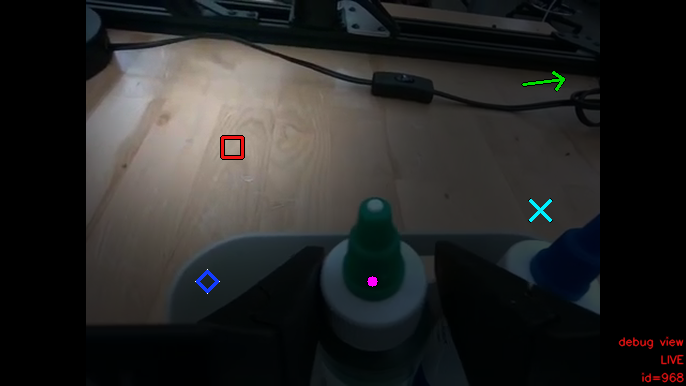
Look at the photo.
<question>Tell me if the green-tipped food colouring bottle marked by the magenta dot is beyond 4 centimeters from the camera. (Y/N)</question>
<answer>Y.</answer>
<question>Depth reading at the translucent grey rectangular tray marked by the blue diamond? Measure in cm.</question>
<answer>11.1</answer>
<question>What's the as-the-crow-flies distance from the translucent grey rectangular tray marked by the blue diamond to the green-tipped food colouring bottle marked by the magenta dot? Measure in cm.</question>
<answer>5.9</answer>
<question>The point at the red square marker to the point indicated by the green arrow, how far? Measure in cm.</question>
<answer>39.1</answer>
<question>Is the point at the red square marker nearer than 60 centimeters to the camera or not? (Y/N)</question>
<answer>Y.</answer>
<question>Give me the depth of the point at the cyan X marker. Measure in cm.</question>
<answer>25.5</answer>
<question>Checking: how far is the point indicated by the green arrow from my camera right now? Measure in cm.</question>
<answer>41.1</answer>
